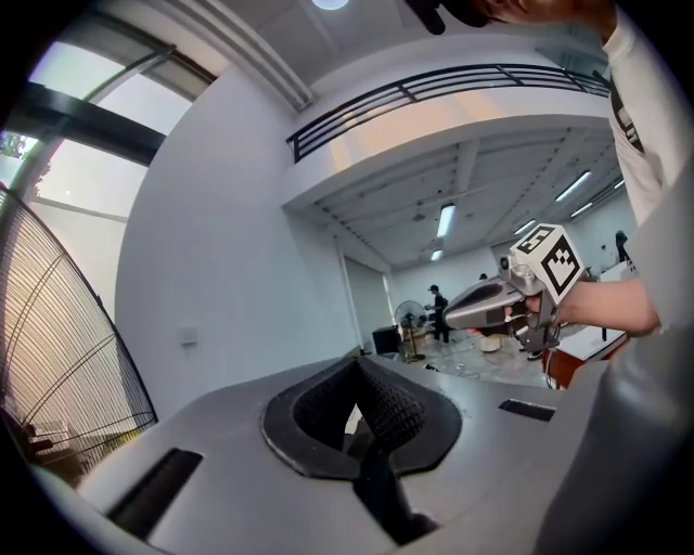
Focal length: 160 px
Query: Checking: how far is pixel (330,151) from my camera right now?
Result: 1.35 m.
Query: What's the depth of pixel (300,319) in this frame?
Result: 1.41 m.
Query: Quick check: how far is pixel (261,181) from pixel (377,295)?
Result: 3.57 m.
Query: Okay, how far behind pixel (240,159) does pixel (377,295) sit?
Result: 3.10 m.
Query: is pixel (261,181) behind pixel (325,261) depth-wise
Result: No.
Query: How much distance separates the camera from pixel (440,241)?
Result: 4.18 m.
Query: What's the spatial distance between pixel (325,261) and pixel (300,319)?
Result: 0.90 m.
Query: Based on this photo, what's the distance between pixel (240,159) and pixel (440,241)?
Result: 4.65 m.
